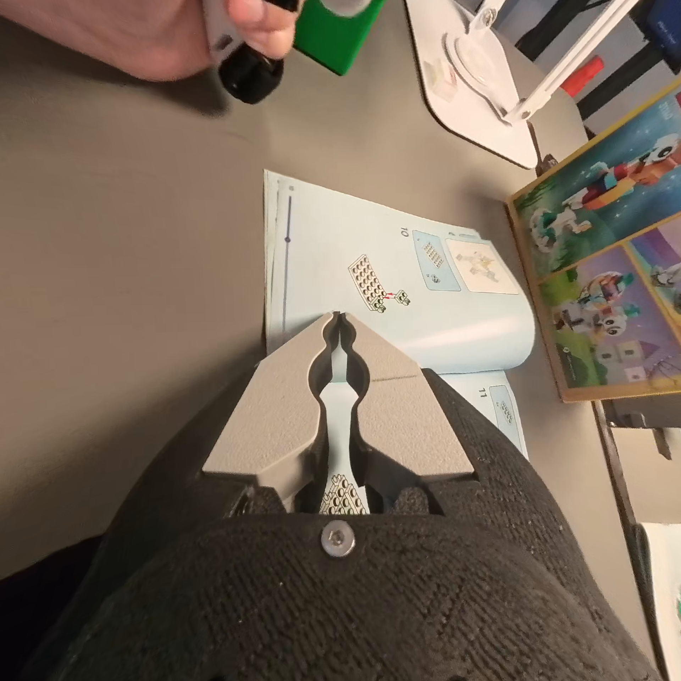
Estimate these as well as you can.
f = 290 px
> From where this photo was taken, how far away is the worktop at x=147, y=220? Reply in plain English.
Seen from the camera, the worktop at x=147, y=220 lies at a depth of 131mm.
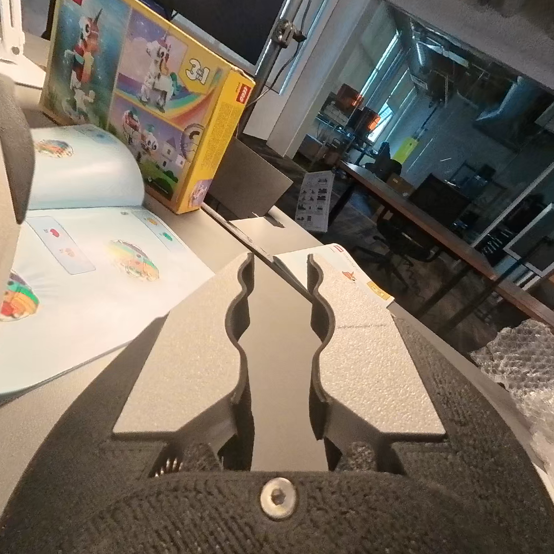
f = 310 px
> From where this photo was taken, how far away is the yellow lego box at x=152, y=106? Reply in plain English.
Seen from the camera, the yellow lego box at x=152, y=106 lies at a depth of 291mm.
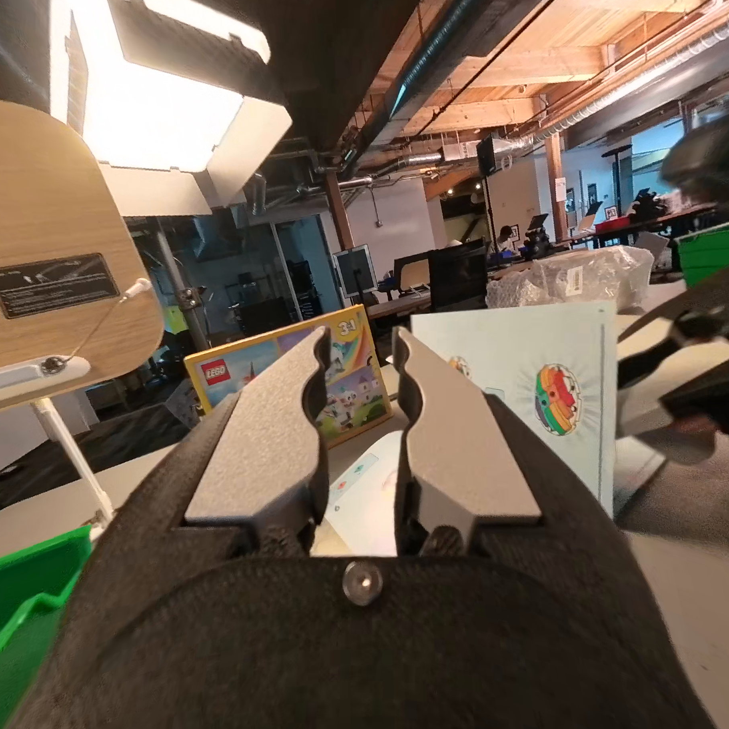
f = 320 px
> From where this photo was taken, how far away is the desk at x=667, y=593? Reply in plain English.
Seen from the camera, the desk at x=667, y=593 lies at a depth of 146mm.
